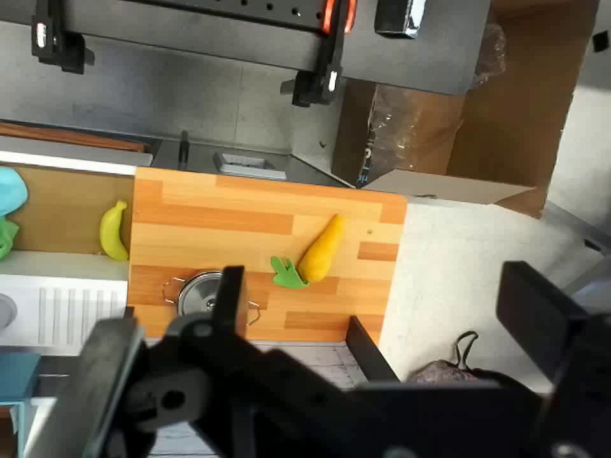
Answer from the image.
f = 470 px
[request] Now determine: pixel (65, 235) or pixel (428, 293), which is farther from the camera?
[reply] pixel (428, 293)
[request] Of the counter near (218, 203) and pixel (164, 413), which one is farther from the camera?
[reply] the counter near (218, 203)
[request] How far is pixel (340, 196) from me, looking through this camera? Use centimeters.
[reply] roughly 66.6 centimeters
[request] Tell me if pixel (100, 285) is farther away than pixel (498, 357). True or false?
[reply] false
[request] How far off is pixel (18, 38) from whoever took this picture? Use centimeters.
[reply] roughly 99.8 centimeters
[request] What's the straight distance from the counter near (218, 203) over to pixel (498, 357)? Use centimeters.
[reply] roughly 123.2 centimeters
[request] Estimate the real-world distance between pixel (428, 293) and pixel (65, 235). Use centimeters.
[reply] roughly 102.3 centimeters
